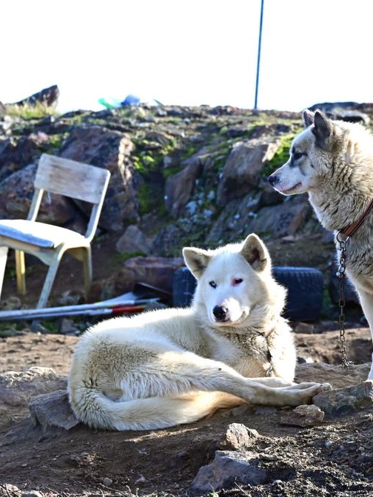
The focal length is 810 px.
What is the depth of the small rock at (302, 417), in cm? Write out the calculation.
Edges: (279, 418), (324, 415)
Physical size ≈ 21.9 cm
Apparent size = sqrt((324 - 279)^2 + (418 - 415)^2) = 45 px
Depth = focal length * physical size / apparent size = 810 * 21.9 / 45 = 394.2 cm
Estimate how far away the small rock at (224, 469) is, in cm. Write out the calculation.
Edges: (191, 485), (267, 474)
Physical size ≈ 32.0 cm
Apparent size = sqrt((267 - 191)^2 + (485 - 474)^2) = 77 px
Depth = focal length * physical size / apparent size = 810 * 32.0 / 77 = 336.6 cm
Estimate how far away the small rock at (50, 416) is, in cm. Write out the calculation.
Edges: (31, 420), (70, 407)
Physical size ≈ 23.7 cm
Apparent size = sqrt((70 - 31)^2 + (420 - 407)^2) = 41 px
Depth = focal length * physical size / apparent size = 810 * 23.7 / 41 = 468.2 cm
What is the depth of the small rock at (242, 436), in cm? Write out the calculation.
Edges: (220, 436), (261, 436)
Physical size ≈ 18.1 cm
Apparent size = 261 - 220 = 41 px
Depth = focal length * physical size / apparent size = 810 * 18.1 / 41 = 357.6 cm
